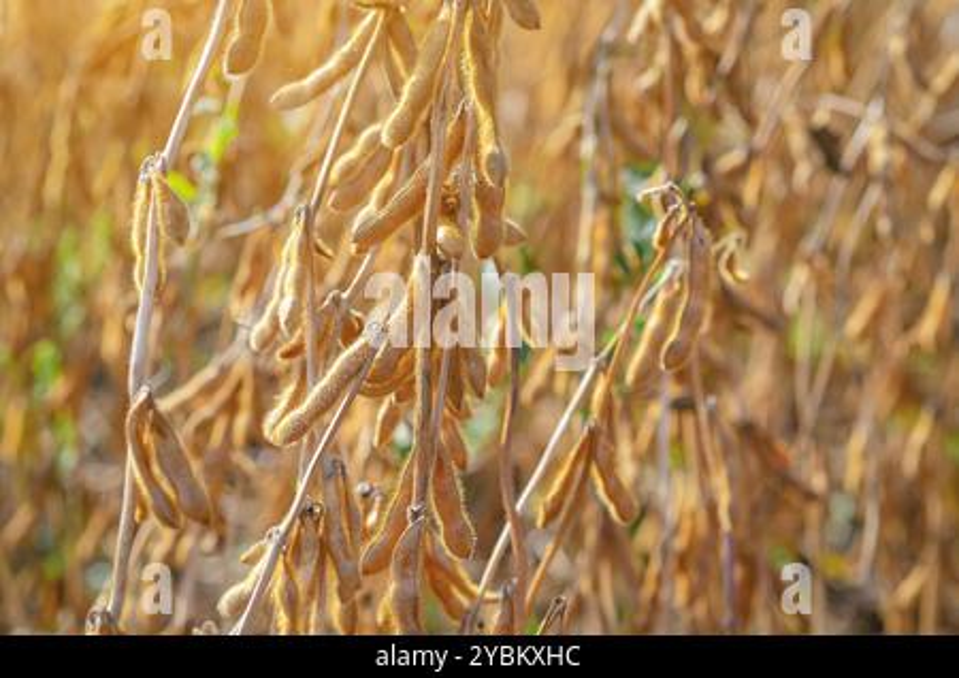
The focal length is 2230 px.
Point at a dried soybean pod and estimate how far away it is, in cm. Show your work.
Pixel: (482, 99)
Opposite edges: (472, 11), (493, 184)
Apparent span = sqrt((493 - 472)**2 + (184 - 11)**2) = 174 px
Real span ~ 4.8 cm
Depth = focal length * real span / apparent span = 2230 * 4.8 / 174 = 61.5 cm
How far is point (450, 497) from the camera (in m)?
0.64
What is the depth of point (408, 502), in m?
0.63
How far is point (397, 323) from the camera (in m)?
0.62
